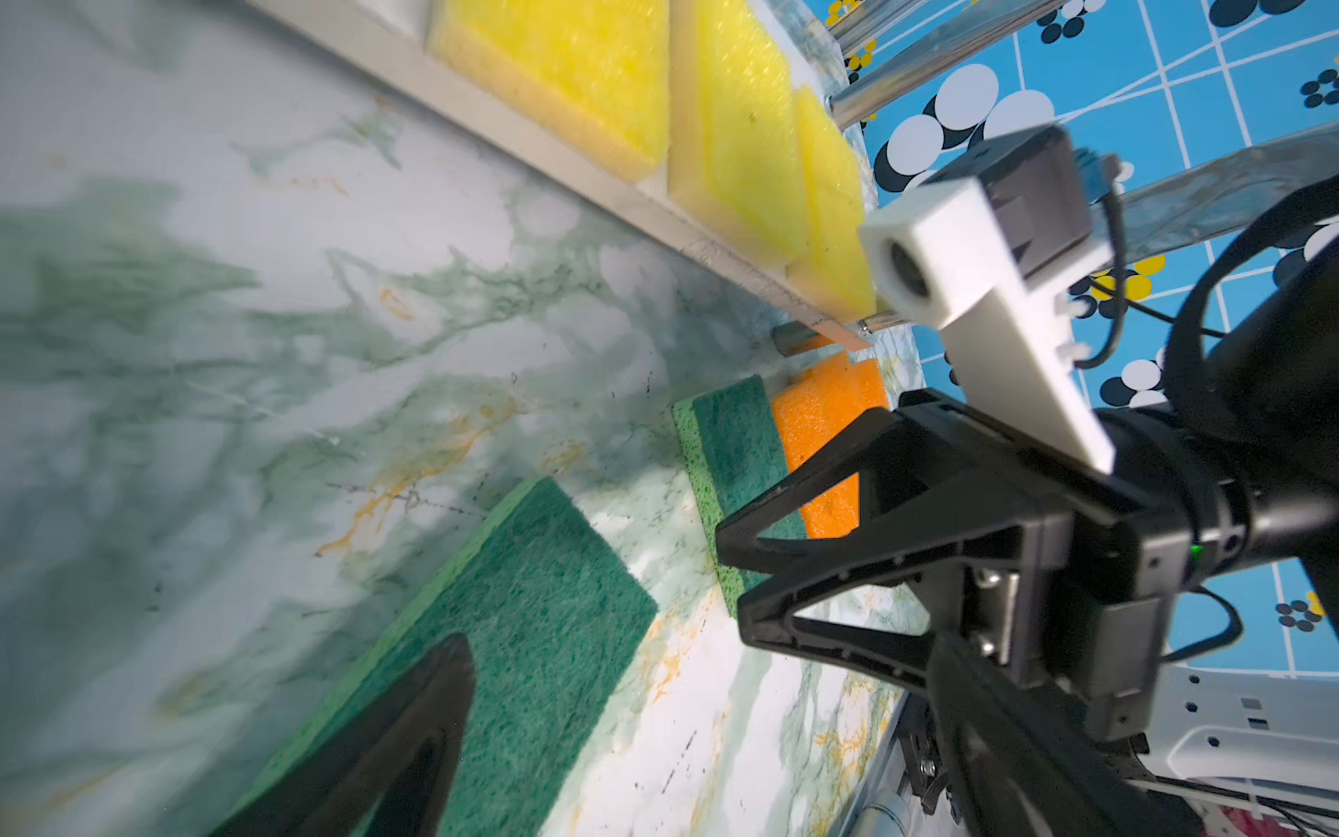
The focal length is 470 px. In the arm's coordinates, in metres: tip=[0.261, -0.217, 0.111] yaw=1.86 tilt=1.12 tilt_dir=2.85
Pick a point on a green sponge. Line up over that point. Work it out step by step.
Green sponge: pixel (537, 591)
Where the gripper would land: (491, 636)
Error right in the picture ≈ 0.013 m
Error up in the picture ≈ 0.012 m
Picture right, in the arm's axes = (cos(yaw), sin(yaw)) = (cos(1.86), sin(1.86)) = (-0.285, 0.958)
Picture up, in the arm's axes = (-sin(yaw), cos(yaw)) = (-0.958, -0.285)
Move = error right × picture right + error up × picture up = 0.013 × (-0.285, 0.958) + 0.012 × (-0.958, -0.285) = (-0.015, 0.009) m
New position = tip + move = (0.261, -0.217) + (-0.015, 0.009) = (0.246, -0.208) m
Length of the move = √((-0.015)² + 0.009²) = 0.017 m
Lined up before the move (within 0.02 m)? 0.017 < 0.02, so yes
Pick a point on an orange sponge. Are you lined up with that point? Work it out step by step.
Orange sponge: pixel (839, 390)
Where the gripper would land: (491, 636)
Error right in the picture ≈ 0.259 m
Error up in the picture ≈ 0.150 m
Picture right, in the arm's axes = (cos(yaw), sin(yaw)) = (cos(1.86), sin(1.86)) = (-0.285, 0.958)
Picture up, in the arm's axes = (-sin(yaw), cos(yaw)) = (-0.958, -0.285)
Move = error right × picture right + error up × picture up = 0.259 × (-0.285, 0.958) + 0.150 × (-0.958, -0.285) = (-0.218, 0.205) m
New position = tip + move = (0.261, -0.217) + (-0.218, 0.205) = (0.043, -0.012) m
Length of the move = √((-0.218)² + 0.205²) = 0.299 m
Lined up (within 0.02 m)? 0.299 ≥ 0.02, so no
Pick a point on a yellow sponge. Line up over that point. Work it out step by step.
Yellow sponge: pixel (574, 62)
Where the gripper would land: (491, 636)
Error right in the picture ≈ -0.035 m (measured parallel to the ground, though from here the point appears right of the landing spot)
Error up in the picture ≈ 0.138 m
Picture right, in the arm's axes = (cos(yaw), sin(yaw)) = (cos(1.86), sin(1.86)) = (-0.285, 0.958)
Picture up, in the arm's axes = (-sin(yaw), cos(yaw)) = (-0.958, -0.285)
Move = error right × picture right + error up × picture up = -0.035 × (-0.285, 0.958) + 0.138 × (-0.958, -0.285) = (-0.122, -0.073) m
New position = tip + move = (0.261, -0.217) + (-0.122, -0.073) = (0.139, -0.290) m
Length of the move = √((-0.122)² + (-0.073)²) = 0.142 m
Lined up before the move (within 0.02 m)? 0.142 ≥ 0.02, so no
